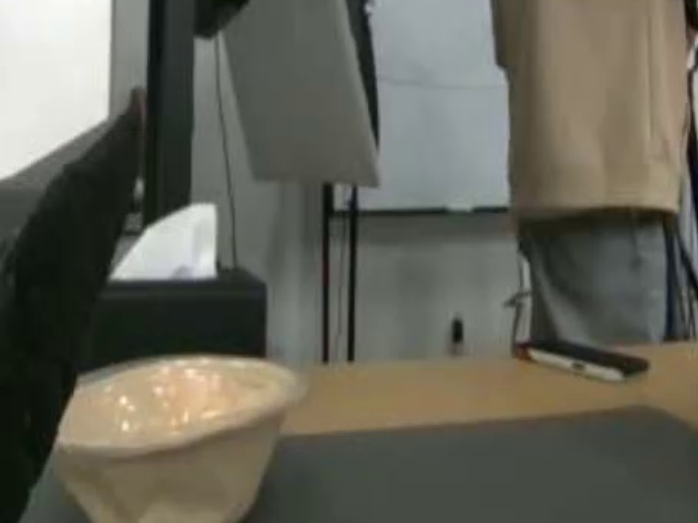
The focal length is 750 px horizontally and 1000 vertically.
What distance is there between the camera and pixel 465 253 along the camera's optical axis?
3.526m

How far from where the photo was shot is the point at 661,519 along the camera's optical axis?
1.758 feet

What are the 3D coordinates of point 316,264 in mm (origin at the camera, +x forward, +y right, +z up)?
(3305, -138, -3)

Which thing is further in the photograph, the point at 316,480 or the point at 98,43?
the point at 98,43

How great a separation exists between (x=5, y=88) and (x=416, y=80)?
8.044ft

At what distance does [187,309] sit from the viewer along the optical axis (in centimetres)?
71.2

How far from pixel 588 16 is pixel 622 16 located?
63 millimetres

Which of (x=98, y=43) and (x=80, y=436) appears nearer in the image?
(x=80, y=436)

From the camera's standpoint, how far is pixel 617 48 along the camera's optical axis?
1404 mm

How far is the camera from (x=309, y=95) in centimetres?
196.6

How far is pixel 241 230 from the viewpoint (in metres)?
3.198

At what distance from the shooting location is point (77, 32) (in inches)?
32.12

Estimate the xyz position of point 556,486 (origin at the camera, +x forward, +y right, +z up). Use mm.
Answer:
(589, 160, -129)

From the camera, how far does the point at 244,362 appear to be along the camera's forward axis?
1.923 feet

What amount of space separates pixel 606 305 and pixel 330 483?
3.575 feet

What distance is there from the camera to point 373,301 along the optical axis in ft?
11.262

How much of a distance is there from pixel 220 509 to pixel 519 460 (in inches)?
11.27

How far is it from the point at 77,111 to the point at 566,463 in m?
0.575

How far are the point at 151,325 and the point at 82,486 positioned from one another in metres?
0.275

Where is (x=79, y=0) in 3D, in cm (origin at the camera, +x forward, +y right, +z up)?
(81.2, -29.8, 21.6)
